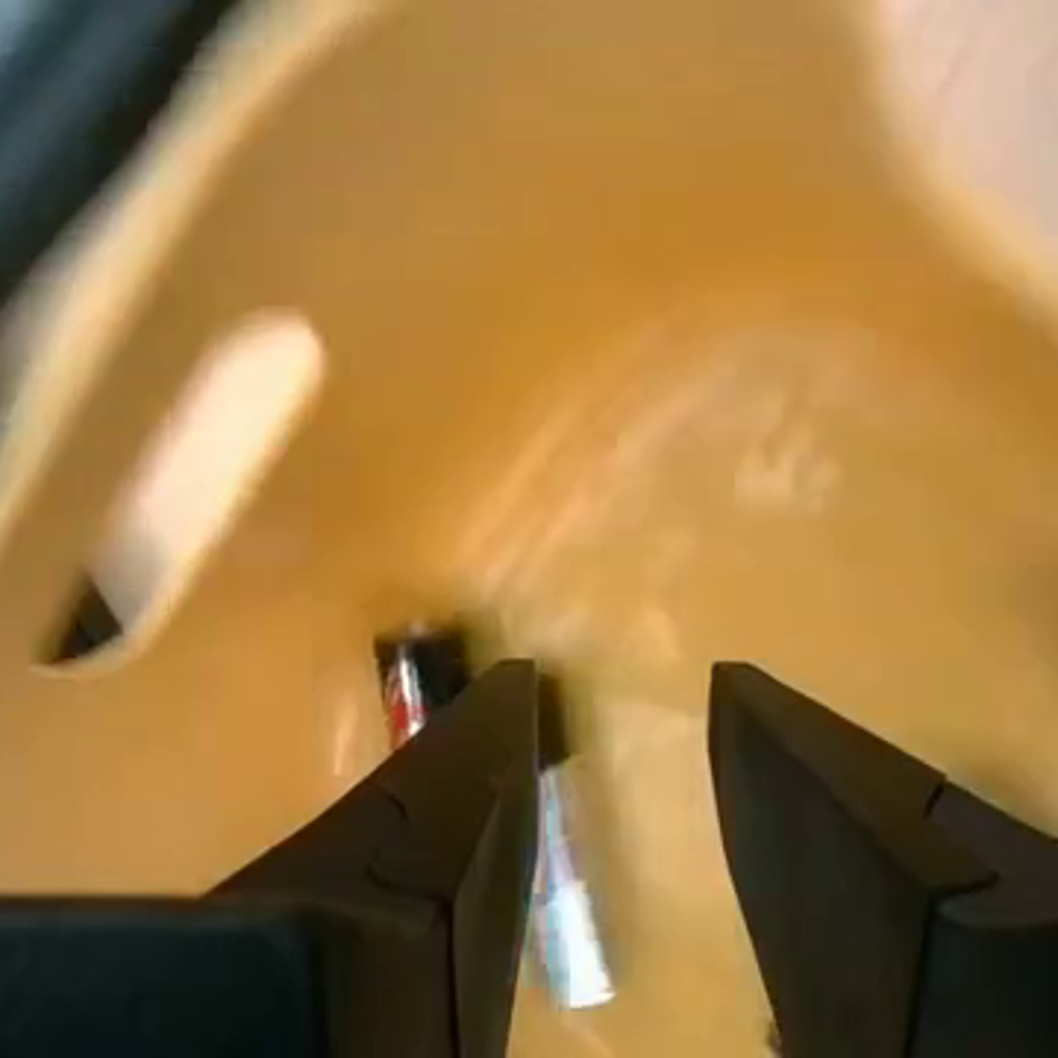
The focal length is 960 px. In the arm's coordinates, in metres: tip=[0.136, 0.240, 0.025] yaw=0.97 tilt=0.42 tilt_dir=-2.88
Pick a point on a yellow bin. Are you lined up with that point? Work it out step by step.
Yellow bin: pixel (674, 409)
Spot straight below the gripper: (693, 654)
Offset right in the picture ≈ -0.003 m
Offset up in the picture ≈ 0.036 m
Picture right, in the arm's axes = (cos(yaw), sin(yaw)) = (cos(0.97), sin(0.97)) = (0.565, 0.825)
Picture up, in the arm's axes = (-sin(yaw), cos(yaw)) = (-0.825, 0.565)
Move = offset right · picture right + offset up · picture up = -0.003 · (0.565, 0.825) + 0.036 · (-0.825, 0.565) = (-0.031, 0.018) m
New position = tip + move = (0.136, 0.240) + (-0.031, 0.018) = (0.105, 0.258) m
Length of the move = √((-0.031)² + 0.018²) = 0.036 m
Lined up (within 0.02 m)? 0.036 ≥ 0.02, so no
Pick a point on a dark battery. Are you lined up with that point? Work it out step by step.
Dark battery: pixel (424, 648)
Spot straight below the gripper: (693, 654)
Offset right in the picture ≈ -0.040 m
Offset up in the picture ≈ 0.000 m
Picture right, in the arm's axes = (cos(yaw), sin(yaw)) = (cos(0.97), sin(0.97)) = (0.565, 0.825)
Picture up, in the arm's axes = (-sin(yaw), cos(yaw)) = (-0.825, 0.565)
Move = offset right · picture right + offset up · picture up = -0.040 · (0.565, 0.825) + 0.000 · (-0.825, 0.565) = (-0.023, -0.033) m
New position = tip + move = (0.136, 0.240) + (-0.023, -0.033) = (0.113, 0.207) m
Length of the move = √((-0.023)² + (-0.033)²) = 0.040 m
Lined up (within 0.02 m)? 0.040 ≥ 0.02, so no
